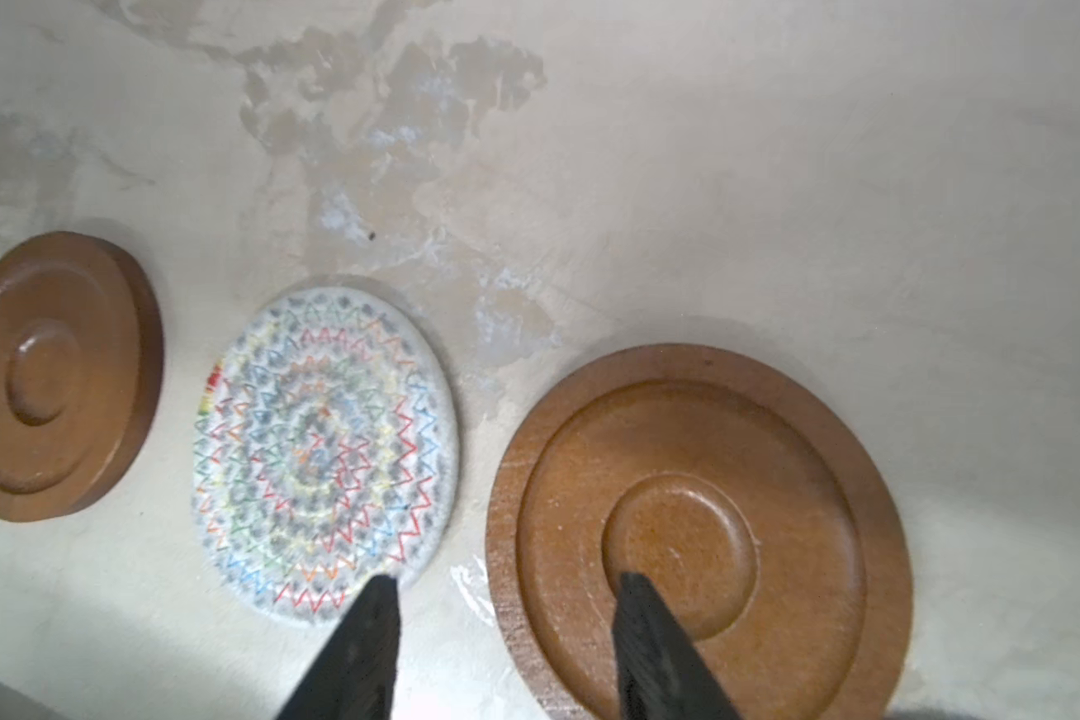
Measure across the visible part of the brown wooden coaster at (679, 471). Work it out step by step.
True span ~ 11.1 cm
Edge pixels: (486, 545), (911, 576)
Apparent span = sqrt((911 - 486)**2 + (576 - 545)**2) = 426 px
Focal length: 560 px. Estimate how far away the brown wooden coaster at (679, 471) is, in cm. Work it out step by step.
Depth = focal length * true span / apparent span = 560 * 11.1 / 426 = 14.6 cm
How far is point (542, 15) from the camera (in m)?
0.200
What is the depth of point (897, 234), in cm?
15.9
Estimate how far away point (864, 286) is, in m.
0.159
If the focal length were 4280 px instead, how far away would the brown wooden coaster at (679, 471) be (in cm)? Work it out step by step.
Depth = focal length * true span / apparent span = 4280 * 11.1 / 426 = 111.5 cm
